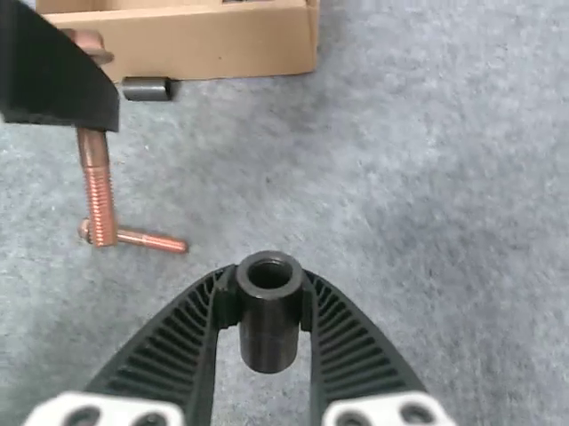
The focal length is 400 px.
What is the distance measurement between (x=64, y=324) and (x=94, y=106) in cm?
22.1

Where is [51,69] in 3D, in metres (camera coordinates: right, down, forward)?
(-0.052, -0.031, 0.086)

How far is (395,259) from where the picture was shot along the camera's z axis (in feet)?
0.865

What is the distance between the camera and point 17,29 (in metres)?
0.078

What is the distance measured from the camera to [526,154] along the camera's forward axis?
0.909ft

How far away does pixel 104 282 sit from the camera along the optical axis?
27.6cm

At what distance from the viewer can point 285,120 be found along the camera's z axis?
30.2 cm

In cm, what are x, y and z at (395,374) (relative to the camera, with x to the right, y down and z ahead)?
(2.2, 3.5, 8.7)

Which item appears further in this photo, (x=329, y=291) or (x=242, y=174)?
(x=242, y=174)

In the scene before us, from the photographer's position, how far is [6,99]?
0.077 meters

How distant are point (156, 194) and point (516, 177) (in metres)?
0.252

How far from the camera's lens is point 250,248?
10.81 inches

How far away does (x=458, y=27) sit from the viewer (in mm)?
313

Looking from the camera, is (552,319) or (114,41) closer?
(552,319)

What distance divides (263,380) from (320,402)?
18.1cm

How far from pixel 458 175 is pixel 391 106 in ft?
0.228

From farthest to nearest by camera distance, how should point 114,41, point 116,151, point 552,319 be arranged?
point 116,151, point 114,41, point 552,319

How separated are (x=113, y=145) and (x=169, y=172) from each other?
0.052m

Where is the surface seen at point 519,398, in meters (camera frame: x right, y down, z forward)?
(0.132, 0.108, 0.234)

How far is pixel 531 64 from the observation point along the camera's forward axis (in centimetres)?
29.8

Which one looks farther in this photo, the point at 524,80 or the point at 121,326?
the point at 524,80

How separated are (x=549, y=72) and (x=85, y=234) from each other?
35.6 cm

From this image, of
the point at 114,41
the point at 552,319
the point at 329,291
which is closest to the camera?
the point at 329,291
